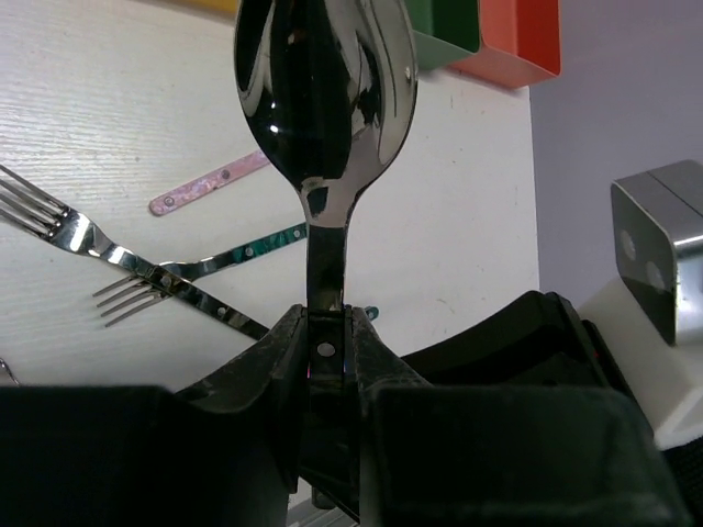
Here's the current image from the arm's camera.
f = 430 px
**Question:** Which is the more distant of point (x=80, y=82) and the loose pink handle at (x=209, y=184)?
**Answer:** the loose pink handle at (x=209, y=184)

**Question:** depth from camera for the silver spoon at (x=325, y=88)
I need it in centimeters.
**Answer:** 10.5 centimeters

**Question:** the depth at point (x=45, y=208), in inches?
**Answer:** 9.8 inches

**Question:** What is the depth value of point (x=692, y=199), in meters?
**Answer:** 0.115 meters

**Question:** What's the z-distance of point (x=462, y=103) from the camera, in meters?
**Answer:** 0.509 meters

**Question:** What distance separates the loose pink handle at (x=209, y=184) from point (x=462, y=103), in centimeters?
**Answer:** 33.8 centimeters

